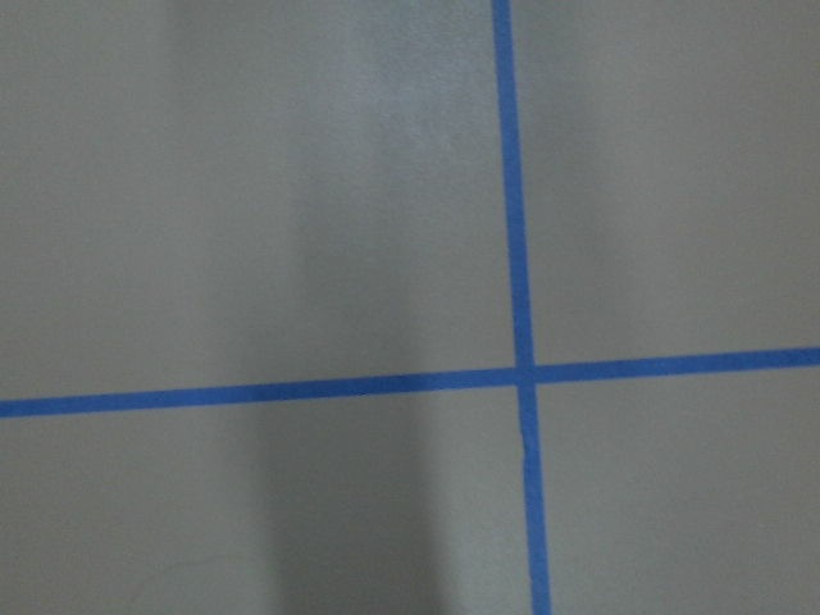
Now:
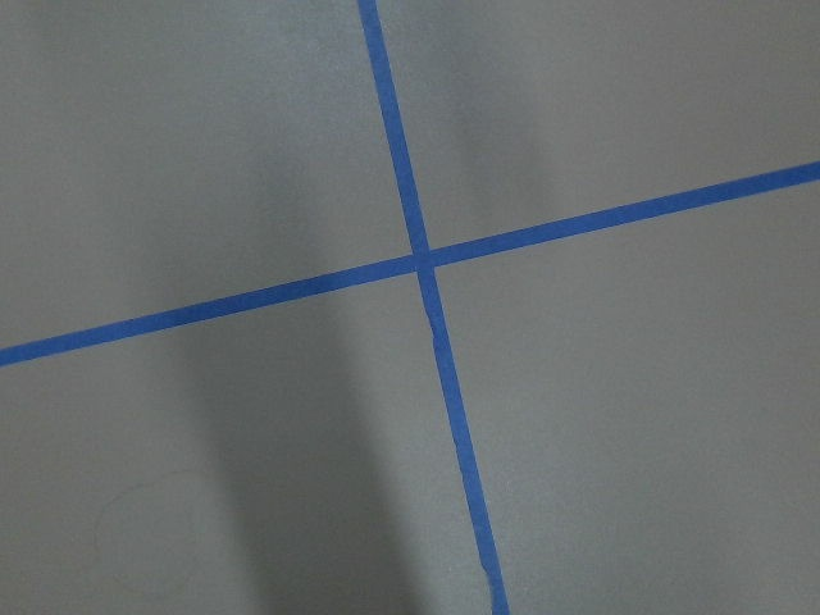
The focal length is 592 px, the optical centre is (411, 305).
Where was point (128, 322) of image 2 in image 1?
[208, 389]
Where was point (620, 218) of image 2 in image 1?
[740, 365]
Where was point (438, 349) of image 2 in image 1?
[528, 471]
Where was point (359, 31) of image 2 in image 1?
[495, 133]
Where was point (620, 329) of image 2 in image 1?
[725, 482]
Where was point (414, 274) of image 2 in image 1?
[514, 388]
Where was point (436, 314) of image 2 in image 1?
[530, 434]
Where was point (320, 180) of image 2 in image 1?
[431, 275]
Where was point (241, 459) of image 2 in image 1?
[300, 553]
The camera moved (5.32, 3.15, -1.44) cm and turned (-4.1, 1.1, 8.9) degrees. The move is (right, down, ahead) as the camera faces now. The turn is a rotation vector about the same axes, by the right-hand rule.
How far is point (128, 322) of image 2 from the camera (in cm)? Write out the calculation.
Match in image 1: (208, 389)
Lens distortion: small
Corrected for the turn = (208, 389) rotated by (4.1, -1.1, -8.9) degrees = (209, 378)
Shift in x = 209 - 128 = 81 px
Pixels from centre = 209 - 411 = -202 px
Depth = (focal length · move right - pixels from centre · move ahead) / shift = (592 · 5.32 - (-202) · (-1.44)) / 81 = (3149.44 - 290.88) / 81 = 2858.56 / 81 = 35.3 cm
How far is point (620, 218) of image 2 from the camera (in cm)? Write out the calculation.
Match in image 1: (740, 365)
Lens distortion: small
Corrected for the turn = (740, 365) rotated by (4.1, -1.1, -8.9) degrees = (727, 272)
Shift in x = 727 - 620 = 107 px
Pixels from centre = 727 - 411 = 316 px
Depth = (focal length · move right - pixels from centre · move ahead) / shift = (592 · 5.32 - 316 · (-1.44)) / 107 = (3149.44 - (-455.04)) / 107 = 3604.48 / 107 = 33.7 cm
